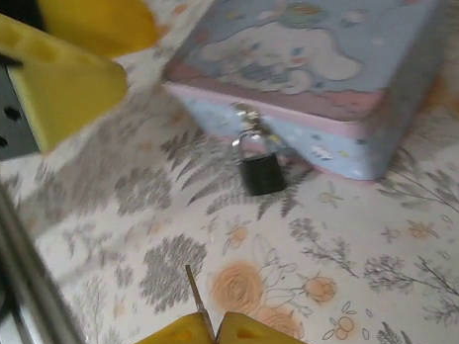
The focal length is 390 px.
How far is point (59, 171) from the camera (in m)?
0.44
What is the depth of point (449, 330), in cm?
20.5
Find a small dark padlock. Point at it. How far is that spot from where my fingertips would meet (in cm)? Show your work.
Where the fingertips would meet: at (214, 336), depth ≈ 9.3 cm
Small dark padlock: at (260, 170), depth ≈ 28.1 cm
Forward = object depth − fingertip depth = 28.1 − 9.3 = 18.8 cm
Right of the fingertips ≈ 3.6 cm
Down from the fingertips ≈ -4.9 cm
Total distance = √(forward² + right² + down²) = √(18.8² + 3.6² + (-4.9)²) = 19.8 cm
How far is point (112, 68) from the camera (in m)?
0.14
